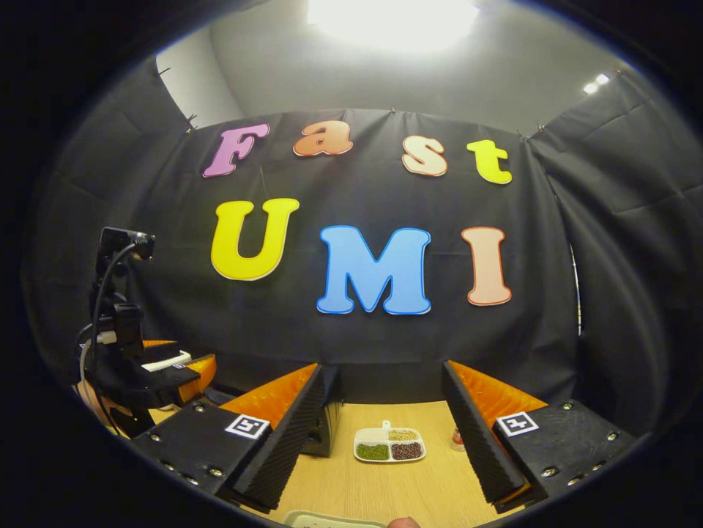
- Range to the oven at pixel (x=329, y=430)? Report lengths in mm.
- About 353mm.
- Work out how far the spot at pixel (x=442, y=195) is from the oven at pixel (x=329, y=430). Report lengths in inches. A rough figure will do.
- About 32in.
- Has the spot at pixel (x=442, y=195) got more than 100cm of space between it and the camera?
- No.
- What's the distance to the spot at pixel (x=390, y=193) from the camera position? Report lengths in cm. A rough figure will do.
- About 73cm.
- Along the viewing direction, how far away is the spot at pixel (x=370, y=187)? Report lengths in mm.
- About 738mm.
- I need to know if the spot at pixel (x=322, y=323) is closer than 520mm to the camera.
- No.
